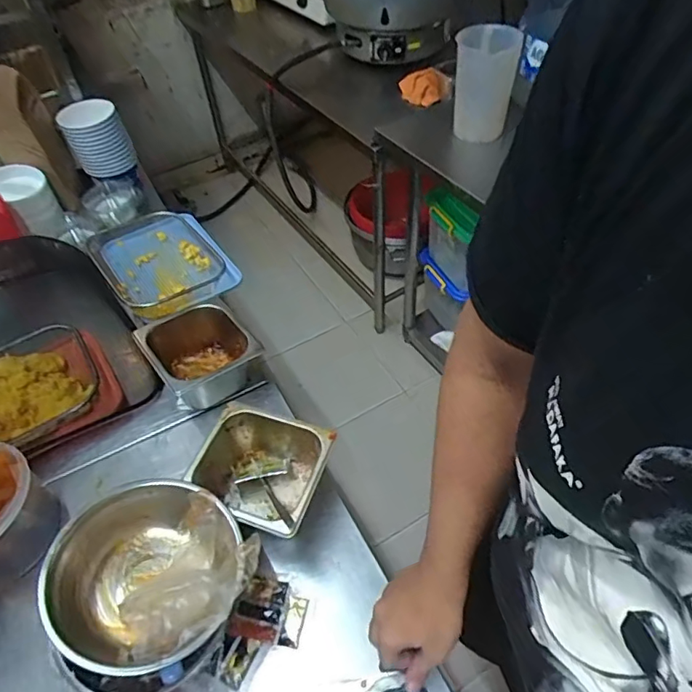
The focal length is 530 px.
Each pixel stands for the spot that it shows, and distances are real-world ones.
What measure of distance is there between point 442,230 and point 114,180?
0.88 m

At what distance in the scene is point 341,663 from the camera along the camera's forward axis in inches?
25.18

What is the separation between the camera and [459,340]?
1.510 feet

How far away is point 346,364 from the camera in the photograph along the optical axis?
1957mm

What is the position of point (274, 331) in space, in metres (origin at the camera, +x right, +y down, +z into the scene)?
(-0.275, -0.054, 2.044)

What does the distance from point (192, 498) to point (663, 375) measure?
53.5 centimetres

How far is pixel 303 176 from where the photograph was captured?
96.60 inches

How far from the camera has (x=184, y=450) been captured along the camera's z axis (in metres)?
0.86

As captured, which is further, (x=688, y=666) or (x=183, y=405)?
(x=183, y=405)

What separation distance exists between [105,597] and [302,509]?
9.72 inches

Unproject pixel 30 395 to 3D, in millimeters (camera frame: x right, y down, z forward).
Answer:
(-527, 83, 889)

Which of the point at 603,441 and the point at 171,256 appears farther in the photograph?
the point at 171,256

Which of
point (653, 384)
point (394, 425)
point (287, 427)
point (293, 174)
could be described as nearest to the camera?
point (653, 384)

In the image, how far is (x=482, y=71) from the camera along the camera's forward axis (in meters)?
1.19

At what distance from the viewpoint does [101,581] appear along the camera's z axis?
0.64 meters

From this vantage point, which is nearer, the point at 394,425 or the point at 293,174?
the point at 394,425

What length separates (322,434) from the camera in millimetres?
731

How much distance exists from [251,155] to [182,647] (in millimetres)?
2541

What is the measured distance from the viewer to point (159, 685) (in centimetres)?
59.0

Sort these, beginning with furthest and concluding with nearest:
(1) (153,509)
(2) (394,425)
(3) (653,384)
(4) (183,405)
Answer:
(2) (394,425), (4) (183,405), (1) (153,509), (3) (653,384)

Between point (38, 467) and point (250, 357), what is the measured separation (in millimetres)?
368

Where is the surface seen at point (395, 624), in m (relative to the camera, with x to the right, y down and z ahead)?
(0.053, 0.299, 0.571)

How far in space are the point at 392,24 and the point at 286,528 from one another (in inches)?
56.66
